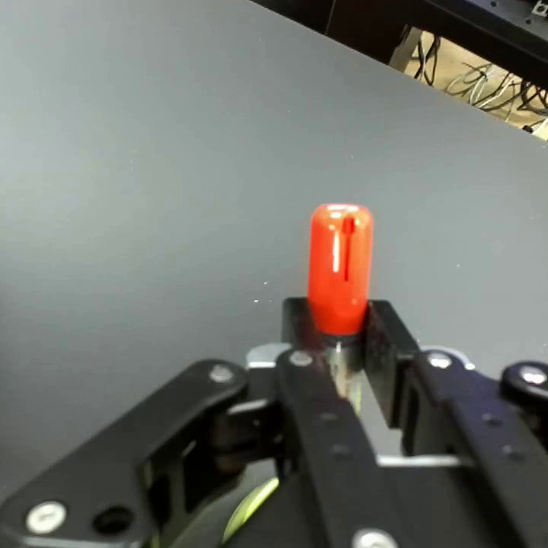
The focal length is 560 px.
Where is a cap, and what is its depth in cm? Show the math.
Position in the image: (340, 267)
Edges: (336, 336), (342, 204)
Apparent size = sqrt((342 - 336)**2 + (336 - 204)**2) = 132 px
Real size ~ 3.8 cm
Distance = focal length * real size / apparent size = 560 * 3.8 / 132 = 16.1 cm
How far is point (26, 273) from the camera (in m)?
0.329
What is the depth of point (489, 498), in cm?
8.3
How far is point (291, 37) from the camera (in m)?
0.415
